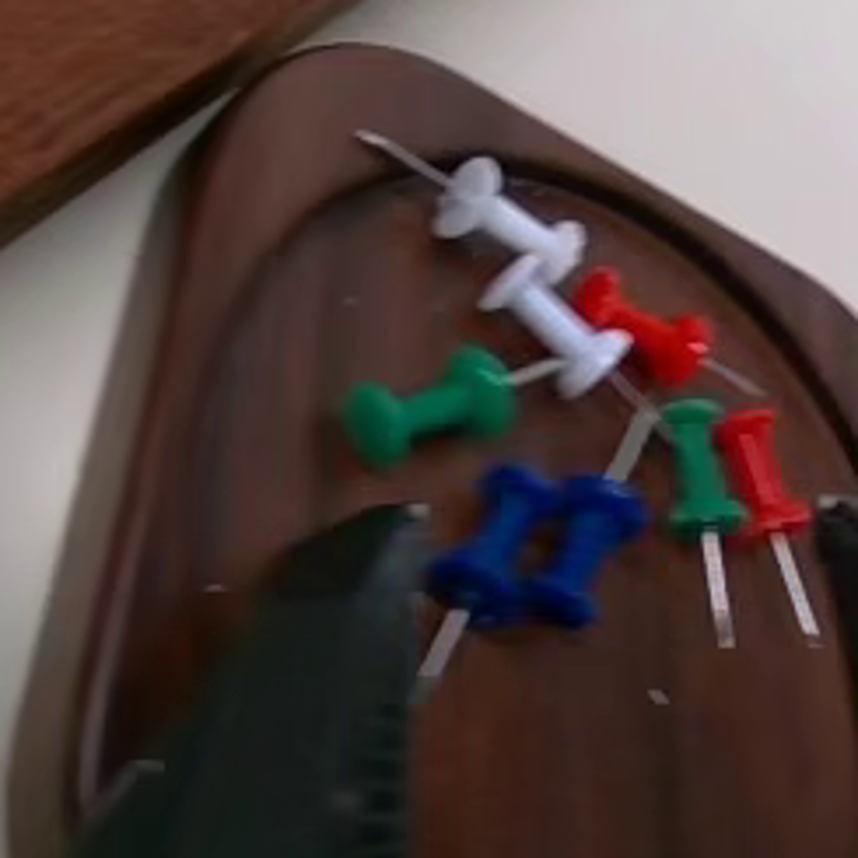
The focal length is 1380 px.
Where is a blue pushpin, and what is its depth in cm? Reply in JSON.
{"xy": [474, 579], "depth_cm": 12.5}
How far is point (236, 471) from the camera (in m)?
0.11
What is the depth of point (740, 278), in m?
0.17
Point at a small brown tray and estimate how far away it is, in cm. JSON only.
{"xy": [621, 772], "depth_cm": 13.1}
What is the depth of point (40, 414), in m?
0.11
